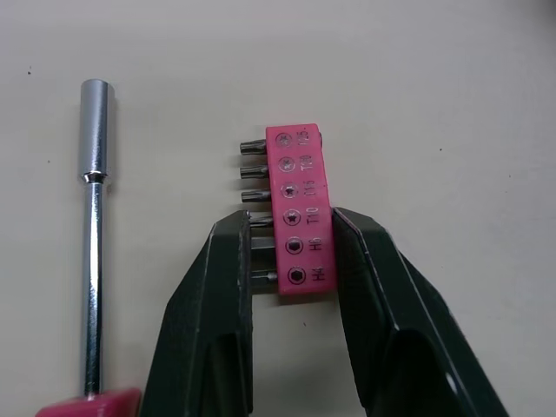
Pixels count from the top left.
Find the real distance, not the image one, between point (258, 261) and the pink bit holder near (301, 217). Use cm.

1.8

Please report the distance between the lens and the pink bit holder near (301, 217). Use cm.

9.2

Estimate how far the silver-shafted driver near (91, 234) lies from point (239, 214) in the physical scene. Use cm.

4.5

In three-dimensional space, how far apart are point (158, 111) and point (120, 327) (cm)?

6.7

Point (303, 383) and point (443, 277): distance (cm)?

4.8

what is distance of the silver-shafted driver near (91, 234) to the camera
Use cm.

9.8

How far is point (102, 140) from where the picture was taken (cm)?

10.8

